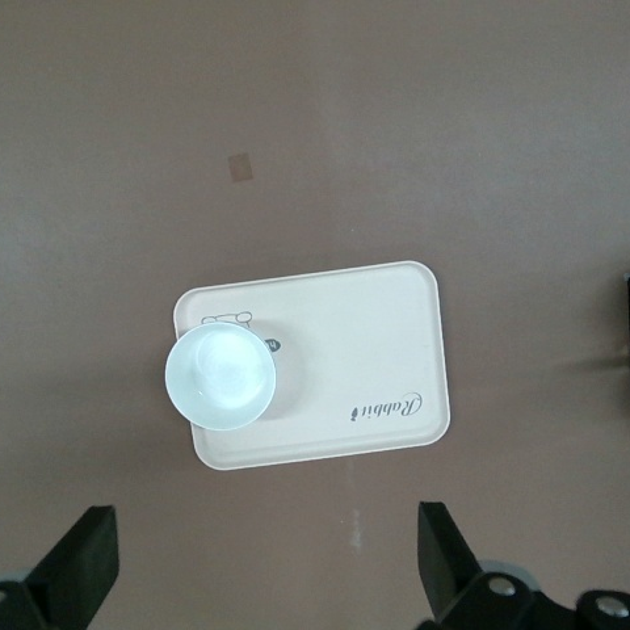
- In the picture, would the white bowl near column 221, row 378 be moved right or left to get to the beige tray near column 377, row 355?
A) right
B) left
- A)
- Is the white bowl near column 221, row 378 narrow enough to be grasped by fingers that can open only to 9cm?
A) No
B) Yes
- A)
